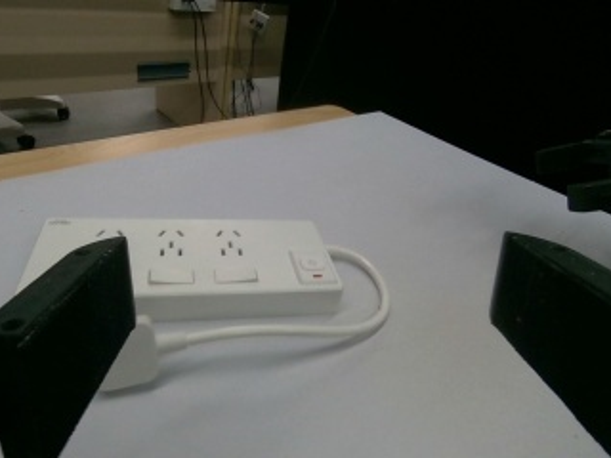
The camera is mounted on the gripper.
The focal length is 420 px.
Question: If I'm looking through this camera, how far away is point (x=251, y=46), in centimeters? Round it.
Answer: Depth: 167 centimeters.

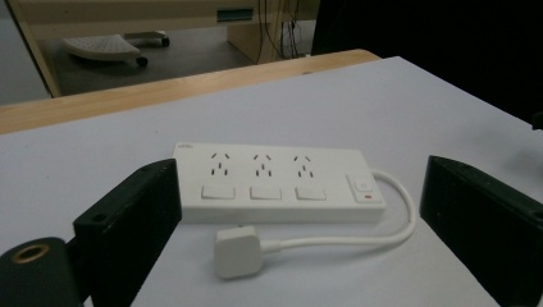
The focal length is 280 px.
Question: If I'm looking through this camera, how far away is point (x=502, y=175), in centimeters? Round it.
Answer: Depth: 37 centimeters.

